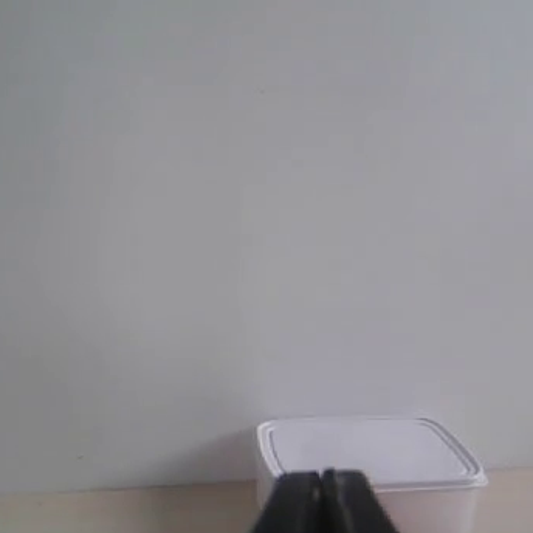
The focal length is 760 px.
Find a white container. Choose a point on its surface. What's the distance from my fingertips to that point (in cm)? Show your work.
Where the fingertips would meet: at (323, 526), depth ≈ 12.0 cm
White container: at (419, 473), depth ≈ 62.6 cm
Forward = object depth − fingertip depth = 62.6 − 12.0 = 50.6 cm
Right of the fingertips ≈ 8.5 cm
Down from the fingertips ≈ 9.1 cm
Total distance = √(forward² + right² + down²) = √(50.6² + 8.5² + 9.1²) = 52.1 cm
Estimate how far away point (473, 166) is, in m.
0.658
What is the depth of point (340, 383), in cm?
71.2
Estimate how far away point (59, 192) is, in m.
0.593
